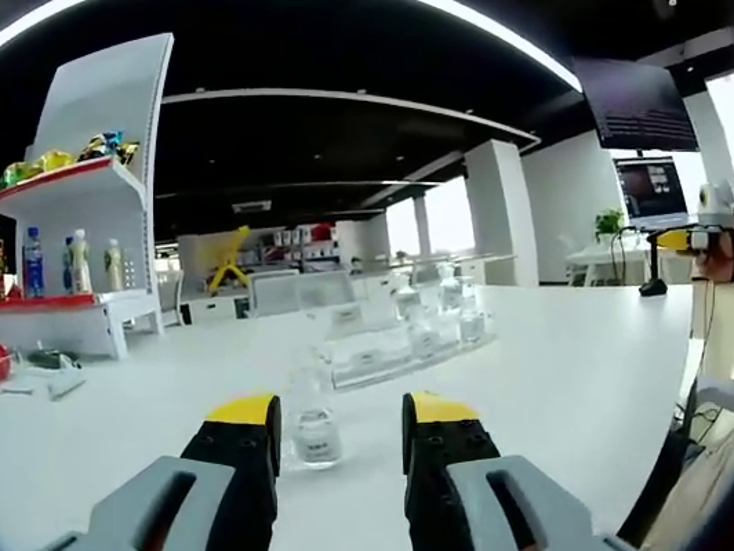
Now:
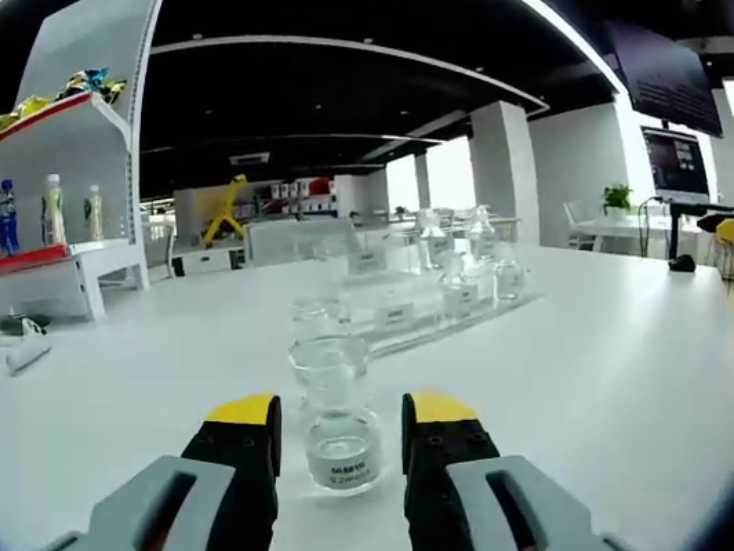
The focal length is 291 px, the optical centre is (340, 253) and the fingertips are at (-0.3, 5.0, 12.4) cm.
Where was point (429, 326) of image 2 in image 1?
[397, 366]
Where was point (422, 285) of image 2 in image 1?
[391, 334]
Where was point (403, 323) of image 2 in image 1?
[375, 364]
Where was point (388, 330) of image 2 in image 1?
[363, 369]
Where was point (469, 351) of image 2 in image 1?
[436, 383]
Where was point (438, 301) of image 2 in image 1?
[403, 347]
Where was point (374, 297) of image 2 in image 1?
[353, 344]
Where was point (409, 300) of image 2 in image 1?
[378, 347]
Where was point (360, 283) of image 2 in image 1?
[342, 334]
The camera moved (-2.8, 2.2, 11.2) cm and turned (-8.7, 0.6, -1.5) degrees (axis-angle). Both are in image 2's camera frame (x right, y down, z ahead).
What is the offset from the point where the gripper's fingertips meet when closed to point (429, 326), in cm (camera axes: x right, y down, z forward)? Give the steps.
Same point in image 1: (397, 366)
Lens distortion: small
Corrected for the turn = (397, 366) rotated by (8.7, -0.6, 1.5) degrees = (389, 319)
Shift in x = 389 - 429 = -40 px
Pixels from centre = 389 - 340 = 49 px
Depth = (focal length · move right - pixels from centre · move ahead) / shift = (291 · (-2.8) - 49 · 11.2) / (-40) = (-814.8 - 548.8) / (-40) = -1363.6 / (-40) = 34.1 cm
Right of the camera ≈ 11.1 cm
Down from the camera ≈ 9.0 cm
Offset = (right, down, depth) - fingertips = (11.1, 9.0, 34.1) - (-0.3, 5.0, 12.4) = (11.4, 4.0, 21.7) cm
Is that point where the fingertips would close? no
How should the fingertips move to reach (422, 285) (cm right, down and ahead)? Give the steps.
Same point in image 1: (391, 334)
Lens distortion: small
Corrected for the turn = (391, 334) rotated by (8.7, -0.6, 1.5) degrees = (385, 289)
Shift in x = 385 - 422 = -37 px
Pixels from centre = 385 - 340 = 45 px
Depth = (focal length · move right - pixels from centre · move ahead) / shift = (291 · (-2.8) - 45 · 11.2) / (-37) = (-814.8 - 504) / (-37) = -1318.8 / (-37) = 35.6 cm
Right of the camera ≈ 10.5 cm
Down from the camera ≈ 4.0 cm
Offset = (right, down, depth) - fingertips = (10.5, 4.0, 35.6) - (-0.3, 5.0, 12.4) = (10.8, -1.0, 23.2) cm
Is that point where the fingertips would close? no
